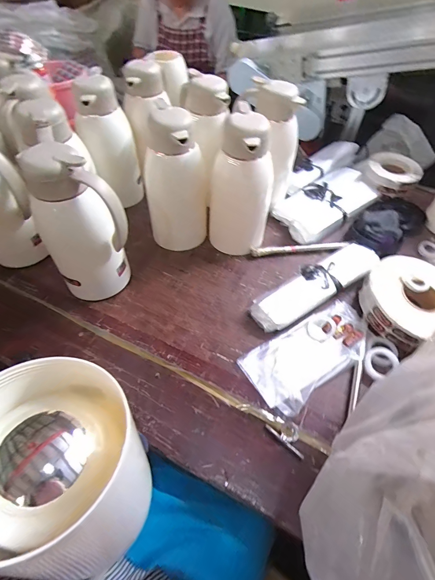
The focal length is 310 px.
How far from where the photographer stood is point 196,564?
0.433m

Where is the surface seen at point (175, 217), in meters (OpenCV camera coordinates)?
(-0.094, -0.160, 0.682)

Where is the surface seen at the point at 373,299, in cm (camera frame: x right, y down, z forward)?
(30.5, 1.9, 60.6)

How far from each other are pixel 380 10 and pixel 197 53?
85.6 centimetres

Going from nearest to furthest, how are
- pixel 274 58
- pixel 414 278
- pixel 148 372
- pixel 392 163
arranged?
pixel 148 372 < pixel 414 278 < pixel 392 163 < pixel 274 58

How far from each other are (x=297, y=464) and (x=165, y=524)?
0.711 feet

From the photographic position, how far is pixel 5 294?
718 millimetres

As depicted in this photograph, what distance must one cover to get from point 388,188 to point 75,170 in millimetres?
796

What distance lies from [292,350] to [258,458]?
7.83 inches

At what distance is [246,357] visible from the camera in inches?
22.70

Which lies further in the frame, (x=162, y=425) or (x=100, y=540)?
(x=162, y=425)

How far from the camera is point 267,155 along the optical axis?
0.606 meters

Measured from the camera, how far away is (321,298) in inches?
24.82

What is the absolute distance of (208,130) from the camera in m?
0.711

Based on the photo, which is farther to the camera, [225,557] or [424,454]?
[225,557]

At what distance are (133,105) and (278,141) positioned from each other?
1.171ft

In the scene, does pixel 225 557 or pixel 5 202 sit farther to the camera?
pixel 5 202

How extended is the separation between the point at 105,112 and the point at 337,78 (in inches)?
28.10

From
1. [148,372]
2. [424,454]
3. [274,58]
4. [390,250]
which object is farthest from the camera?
[274,58]

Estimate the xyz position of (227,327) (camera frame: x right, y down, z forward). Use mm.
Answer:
(20, 75, 623)

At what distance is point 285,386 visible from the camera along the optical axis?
21.38 inches

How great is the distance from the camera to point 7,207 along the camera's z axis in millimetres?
574

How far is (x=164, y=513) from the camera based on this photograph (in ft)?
1.513
